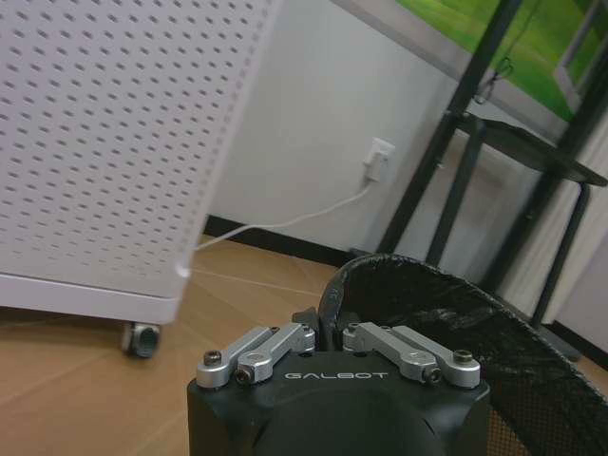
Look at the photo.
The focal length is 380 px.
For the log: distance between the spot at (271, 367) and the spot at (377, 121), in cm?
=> 107.8 cm.
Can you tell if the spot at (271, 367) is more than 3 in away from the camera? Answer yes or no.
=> Yes.
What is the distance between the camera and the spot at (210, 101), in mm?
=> 432 mm.
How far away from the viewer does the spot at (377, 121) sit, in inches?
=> 44.2 in.
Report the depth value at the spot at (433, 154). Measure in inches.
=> 43.0 in.
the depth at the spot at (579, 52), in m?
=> 1.291 m.
